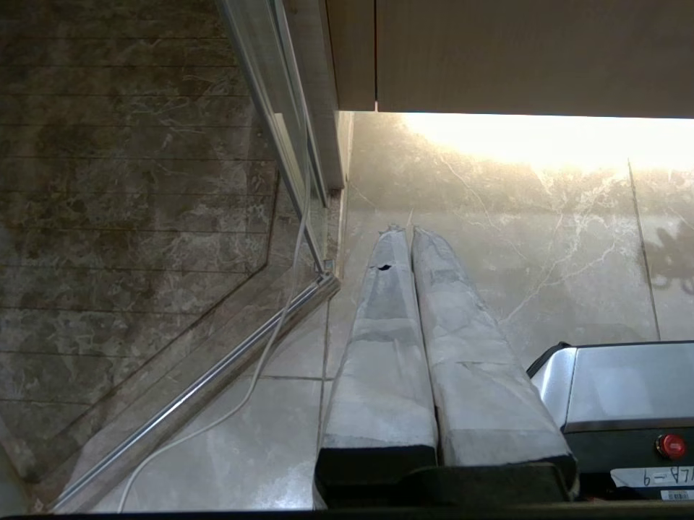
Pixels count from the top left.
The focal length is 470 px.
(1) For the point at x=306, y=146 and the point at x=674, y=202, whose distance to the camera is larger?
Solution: the point at x=674, y=202
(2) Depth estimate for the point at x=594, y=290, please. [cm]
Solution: 84.5cm
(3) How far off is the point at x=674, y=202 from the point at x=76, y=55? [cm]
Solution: 131.2cm
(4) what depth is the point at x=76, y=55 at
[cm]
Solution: 108.0cm
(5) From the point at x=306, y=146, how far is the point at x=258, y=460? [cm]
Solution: 50.1cm
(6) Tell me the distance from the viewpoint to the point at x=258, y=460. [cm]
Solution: 75.6cm
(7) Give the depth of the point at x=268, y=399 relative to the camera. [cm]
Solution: 79.1cm
